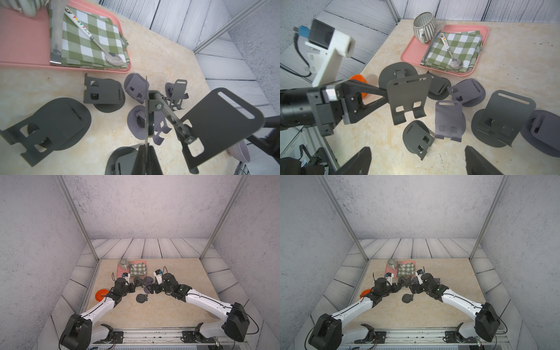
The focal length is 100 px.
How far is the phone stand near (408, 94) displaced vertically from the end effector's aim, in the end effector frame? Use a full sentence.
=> Viewed through the wrist-mounted camera, the phone stand near (408, 94) is displaced vertically from the gripper's boresight by 1.1 centimetres up.
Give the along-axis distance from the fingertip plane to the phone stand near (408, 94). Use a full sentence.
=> In the pointing direction, the distance still to close between the jaws and the phone stand near (408, 94) is 8.8 centimetres.
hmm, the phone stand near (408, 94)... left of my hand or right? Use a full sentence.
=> The phone stand near (408, 94) lies to the gripper's left.
